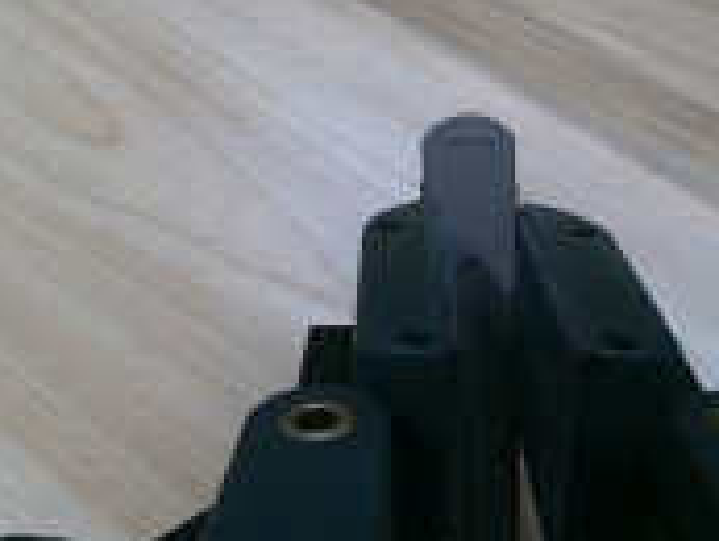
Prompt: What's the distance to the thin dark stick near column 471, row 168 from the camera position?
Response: 10.2 cm

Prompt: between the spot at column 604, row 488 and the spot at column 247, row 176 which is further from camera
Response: the spot at column 247, row 176

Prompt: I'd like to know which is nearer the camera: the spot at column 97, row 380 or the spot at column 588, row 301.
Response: the spot at column 588, row 301

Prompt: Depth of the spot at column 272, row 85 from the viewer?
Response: 14.9 cm

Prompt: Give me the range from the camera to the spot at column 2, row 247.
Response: 13.6 cm

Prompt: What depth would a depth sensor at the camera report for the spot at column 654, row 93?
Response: 14.3 cm

